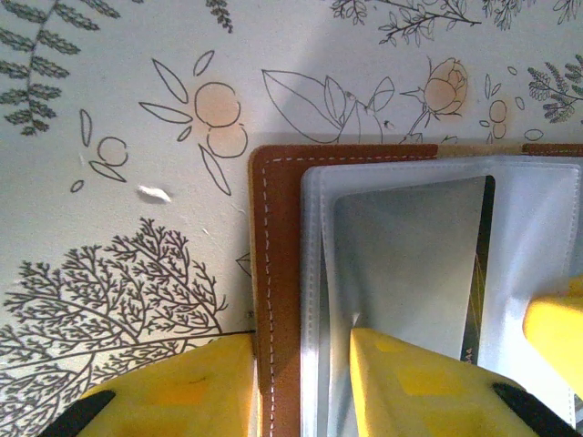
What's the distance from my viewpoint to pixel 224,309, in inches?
It's roughly 3.5 inches from the lens.
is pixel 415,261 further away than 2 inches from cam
Yes
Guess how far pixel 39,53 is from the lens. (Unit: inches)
Looks like 2.6 inches.
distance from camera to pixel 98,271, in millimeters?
About 76 millimeters.
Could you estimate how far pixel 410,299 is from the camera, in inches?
Approximately 4.0 inches.
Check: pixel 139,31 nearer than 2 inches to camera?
No
